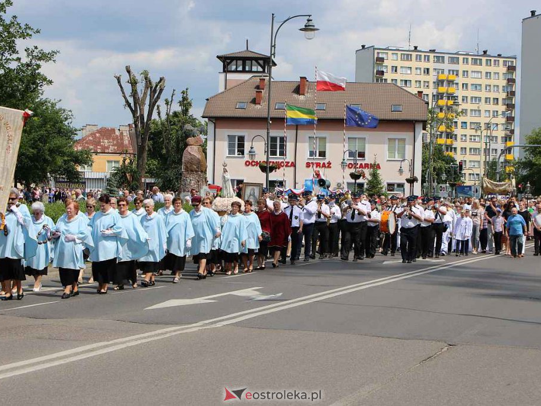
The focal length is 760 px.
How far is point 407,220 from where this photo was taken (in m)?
21.9

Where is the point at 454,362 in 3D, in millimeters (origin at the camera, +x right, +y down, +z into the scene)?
(1891, 1646, 7824)

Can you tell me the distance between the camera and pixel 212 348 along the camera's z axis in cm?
840

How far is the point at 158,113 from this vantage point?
240ft

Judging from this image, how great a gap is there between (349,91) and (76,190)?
45263 millimetres

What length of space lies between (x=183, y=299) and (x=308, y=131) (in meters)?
50.6

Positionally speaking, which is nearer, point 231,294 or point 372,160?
point 231,294

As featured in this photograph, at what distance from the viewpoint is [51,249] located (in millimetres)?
15939

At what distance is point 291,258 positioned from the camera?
69.6ft

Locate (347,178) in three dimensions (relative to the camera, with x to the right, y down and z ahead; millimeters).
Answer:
(6321, -2010, 62675)

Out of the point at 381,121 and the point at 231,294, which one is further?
the point at 381,121

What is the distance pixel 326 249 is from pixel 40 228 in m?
11.5

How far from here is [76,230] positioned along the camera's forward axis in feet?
44.0

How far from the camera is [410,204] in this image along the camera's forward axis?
72.1 ft

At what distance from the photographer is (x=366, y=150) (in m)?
63.0

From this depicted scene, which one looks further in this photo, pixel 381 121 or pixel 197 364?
pixel 381 121

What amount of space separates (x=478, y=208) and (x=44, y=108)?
1647 inches

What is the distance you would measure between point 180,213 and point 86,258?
269cm

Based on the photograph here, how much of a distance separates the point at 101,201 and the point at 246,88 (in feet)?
171

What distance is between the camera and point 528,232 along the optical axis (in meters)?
31.4

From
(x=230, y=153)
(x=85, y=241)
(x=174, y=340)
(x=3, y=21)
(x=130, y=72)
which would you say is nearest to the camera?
(x=174, y=340)

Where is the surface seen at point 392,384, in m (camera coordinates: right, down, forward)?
(1.10, 1.63, 6.85)

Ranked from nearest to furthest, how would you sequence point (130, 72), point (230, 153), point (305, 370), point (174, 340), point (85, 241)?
point (305, 370), point (174, 340), point (85, 241), point (130, 72), point (230, 153)
